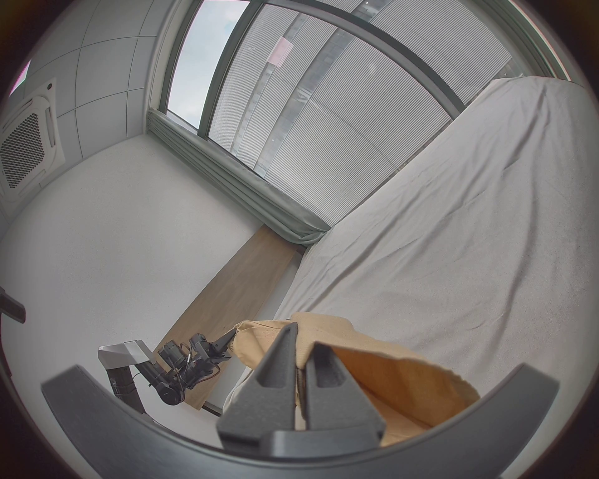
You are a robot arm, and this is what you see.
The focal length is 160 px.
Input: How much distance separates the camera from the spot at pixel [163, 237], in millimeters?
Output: 993 millimeters
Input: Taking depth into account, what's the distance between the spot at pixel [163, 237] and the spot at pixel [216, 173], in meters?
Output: 0.732 meters
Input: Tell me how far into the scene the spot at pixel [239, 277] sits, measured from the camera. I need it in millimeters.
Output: 1107 millimeters
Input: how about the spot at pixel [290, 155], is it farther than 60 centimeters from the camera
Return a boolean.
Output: True
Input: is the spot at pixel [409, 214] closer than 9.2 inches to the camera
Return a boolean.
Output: False
